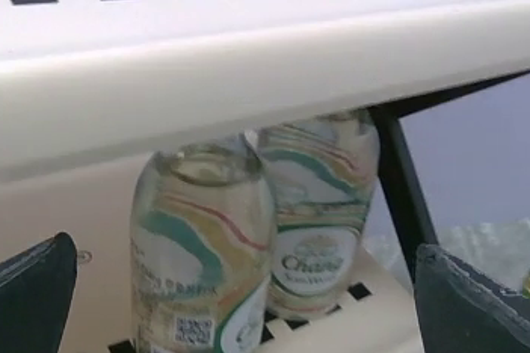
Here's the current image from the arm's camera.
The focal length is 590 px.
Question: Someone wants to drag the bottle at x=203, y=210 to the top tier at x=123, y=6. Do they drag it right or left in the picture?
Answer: left

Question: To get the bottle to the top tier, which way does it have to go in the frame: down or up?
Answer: up

